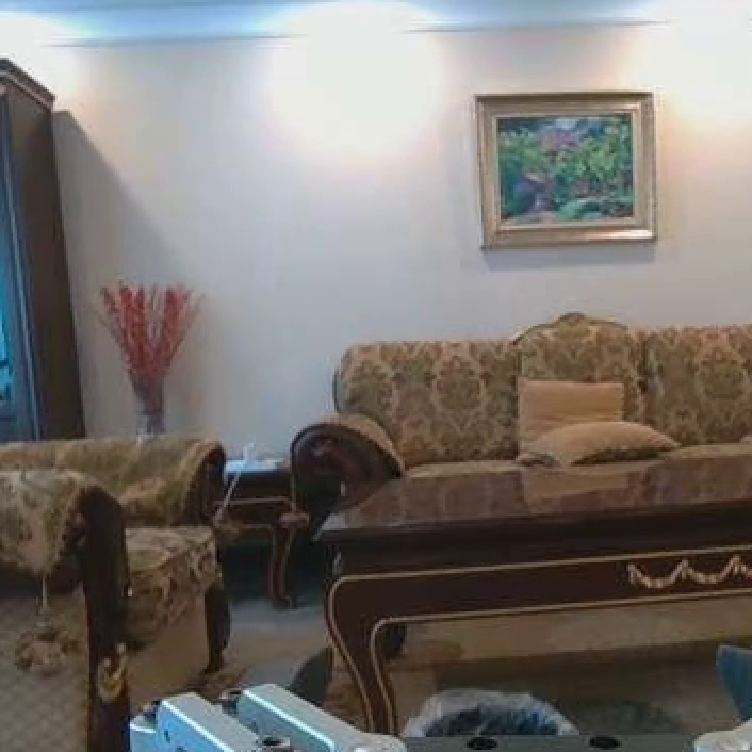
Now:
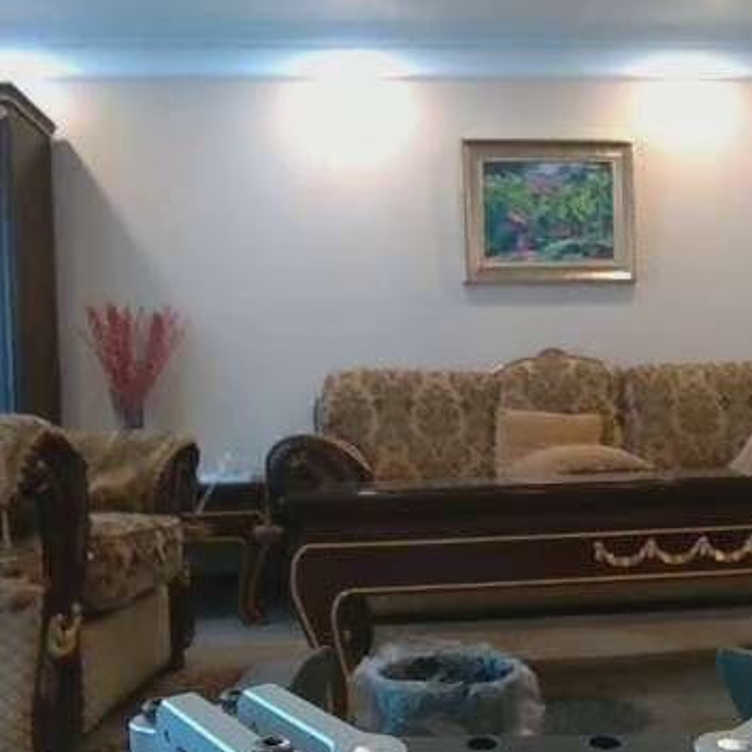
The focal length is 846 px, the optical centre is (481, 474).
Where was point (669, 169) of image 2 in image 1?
[691, 119]
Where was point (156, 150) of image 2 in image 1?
[160, 118]
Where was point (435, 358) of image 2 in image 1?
[454, 328]
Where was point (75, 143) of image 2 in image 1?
[76, 113]
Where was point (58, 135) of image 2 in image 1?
[58, 105]
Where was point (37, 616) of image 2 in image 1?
[85, 663]
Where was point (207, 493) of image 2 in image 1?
[234, 481]
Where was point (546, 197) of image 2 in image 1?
[563, 153]
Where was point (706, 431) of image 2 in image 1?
[730, 396]
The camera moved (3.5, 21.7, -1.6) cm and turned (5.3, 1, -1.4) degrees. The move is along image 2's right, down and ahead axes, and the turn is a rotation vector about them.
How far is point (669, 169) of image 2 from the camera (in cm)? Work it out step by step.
Same point in image 1: (691, 119)
Lens distortion: small
With the camera's turn undone = (691, 119) rotated by (-5.3, -1, 1.4) degrees = (676, 214)
Parallax in y = 214 − 169 = 45 px
Pixels from centre = 214 − 474 = -260 px
Depth = (focal length × move down − pixels from centre × move ahead) / parallax = (846 × 21.7 − (-260) × (-1.6)) / 45 = (18358.2 − 416) / 45 = 17942.2 / 45 = 398.7 cm
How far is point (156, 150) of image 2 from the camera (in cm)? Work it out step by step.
Same point in image 1: (160, 118)
Lens distortion: small
With the camera's turn undone = (160, 118) rotated by (-5.3, -1, 1.4) degrees = (162, 197)
Parallax in y = 197 − 150 = 47 px
Pixels from centre = 197 − 474 = -277 px
Depth = (focal length × move down − pixels from centre × move ahead) / parallax = (846 × 21.7 − (-277) × (-1.6)) / 47 = (18358.2 − 443.2) / 47 = 17915 / 47 = 381.2 cm
